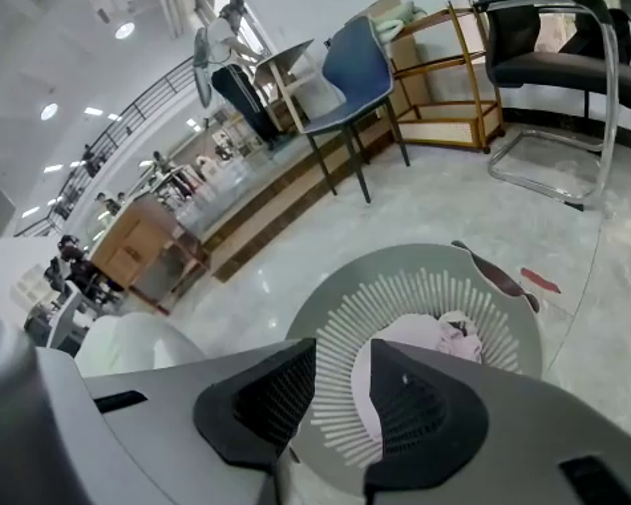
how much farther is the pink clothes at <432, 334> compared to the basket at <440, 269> ~0.061 metres
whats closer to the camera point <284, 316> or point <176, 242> point <284, 316>
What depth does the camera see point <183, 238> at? ~1.390 metres
